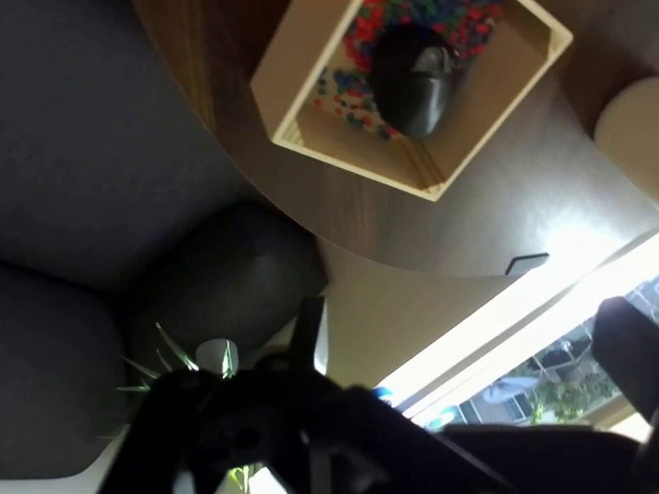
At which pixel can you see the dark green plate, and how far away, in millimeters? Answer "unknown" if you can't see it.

unknown

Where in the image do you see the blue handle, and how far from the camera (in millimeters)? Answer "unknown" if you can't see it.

unknown

box visible? Return a boolean.

True

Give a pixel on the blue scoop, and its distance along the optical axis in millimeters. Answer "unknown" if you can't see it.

unknown

